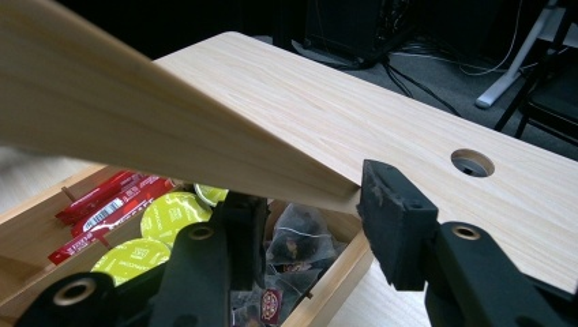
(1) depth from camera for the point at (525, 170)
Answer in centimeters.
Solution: Around 35.1 cm
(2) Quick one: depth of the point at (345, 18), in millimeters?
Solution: Around 1629 mm
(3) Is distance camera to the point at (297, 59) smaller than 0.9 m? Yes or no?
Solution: Yes
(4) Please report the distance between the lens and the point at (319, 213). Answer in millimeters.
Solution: Around 224 mm
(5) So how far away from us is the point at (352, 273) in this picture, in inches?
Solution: Around 7.9 in
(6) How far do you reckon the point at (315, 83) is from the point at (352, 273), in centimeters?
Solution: Around 36.3 cm
